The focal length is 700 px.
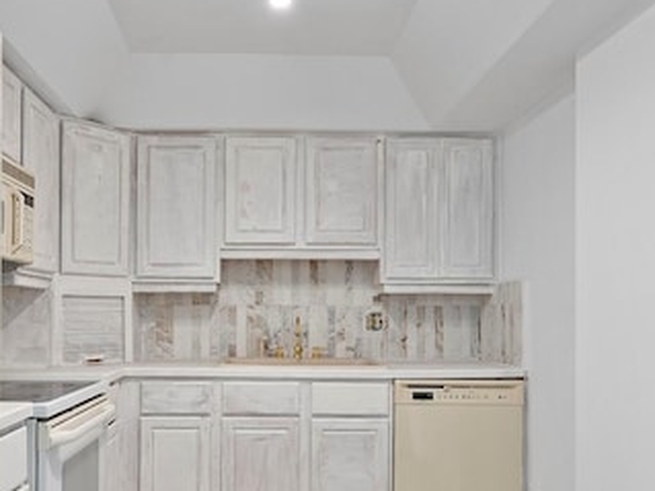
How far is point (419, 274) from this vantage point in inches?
151

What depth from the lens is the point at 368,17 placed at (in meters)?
3.30

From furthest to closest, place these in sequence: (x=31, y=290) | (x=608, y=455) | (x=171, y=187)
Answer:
(x=171, y=187) → (x=31, y=290) → (x=608, y=455)

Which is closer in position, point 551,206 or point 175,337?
point 551,206

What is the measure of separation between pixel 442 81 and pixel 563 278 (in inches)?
41.5

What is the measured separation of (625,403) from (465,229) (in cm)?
172

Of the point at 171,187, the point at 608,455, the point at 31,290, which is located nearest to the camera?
the point at 608,455

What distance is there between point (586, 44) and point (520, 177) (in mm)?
1108

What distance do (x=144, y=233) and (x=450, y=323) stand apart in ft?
5.97

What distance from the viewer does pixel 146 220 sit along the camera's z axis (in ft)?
12.1

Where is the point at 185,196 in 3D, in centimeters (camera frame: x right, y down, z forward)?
(-76, -26, 373)

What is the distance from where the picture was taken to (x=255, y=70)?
370 cm

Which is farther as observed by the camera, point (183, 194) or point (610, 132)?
point (183, 194)

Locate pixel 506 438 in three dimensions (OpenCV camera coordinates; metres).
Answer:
(0.87, 0.95, 3.45)

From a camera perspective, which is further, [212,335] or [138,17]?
[212,335]

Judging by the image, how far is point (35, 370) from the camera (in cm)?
300

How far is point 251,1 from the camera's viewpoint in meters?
3.11

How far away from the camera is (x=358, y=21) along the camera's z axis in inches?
132

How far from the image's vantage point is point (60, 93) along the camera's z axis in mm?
3066

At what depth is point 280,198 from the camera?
12.4 feet

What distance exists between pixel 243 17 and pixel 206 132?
0.72 metres

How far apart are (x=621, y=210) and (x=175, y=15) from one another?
2054 millimetres

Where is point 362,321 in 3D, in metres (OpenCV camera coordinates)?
(0.19, 0.45, 4.07)
